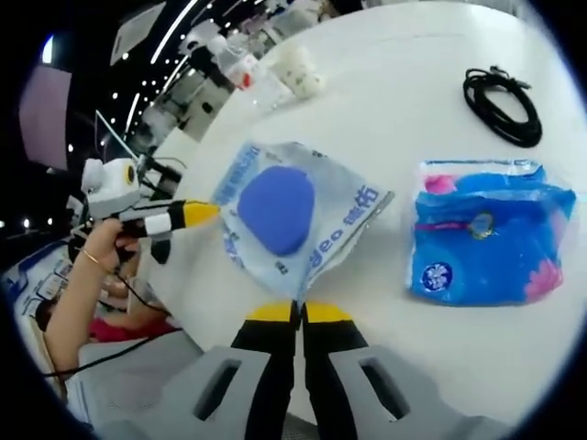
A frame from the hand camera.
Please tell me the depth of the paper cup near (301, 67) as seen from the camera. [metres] 0.220 m.
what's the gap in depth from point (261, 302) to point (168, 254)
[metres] 0.169 m.
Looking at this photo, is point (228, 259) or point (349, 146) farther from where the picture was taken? Point (228, 259).
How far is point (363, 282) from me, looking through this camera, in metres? 0.126 m.
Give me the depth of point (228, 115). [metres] 0.471 m.
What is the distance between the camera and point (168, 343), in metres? 0.193 m.
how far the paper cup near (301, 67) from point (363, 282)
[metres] 0.281 m.
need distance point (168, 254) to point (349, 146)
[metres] 0.387 m.
